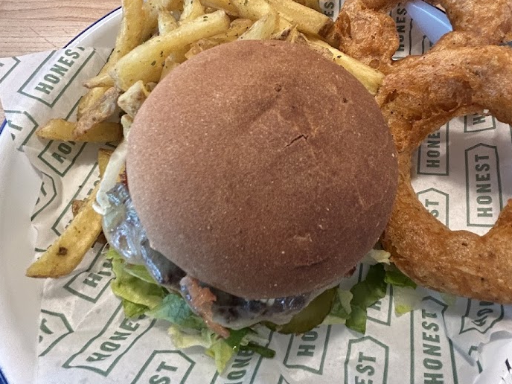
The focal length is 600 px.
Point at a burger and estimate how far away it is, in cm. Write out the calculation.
Position in the image: (246, 190)
Edges: (139, 313), (347, 72)
Size in pixels = sqrt((347 - 139)**2 + (313 - 72)**2) = 318 px
True size ~ 10.5 cm
Distance from the camera = focal length * true size / size in pixels = 600 * 10.5 / 318 = 19.8 cm
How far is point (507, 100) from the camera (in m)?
0.255
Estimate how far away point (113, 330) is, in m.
0.233
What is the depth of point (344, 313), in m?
0.240
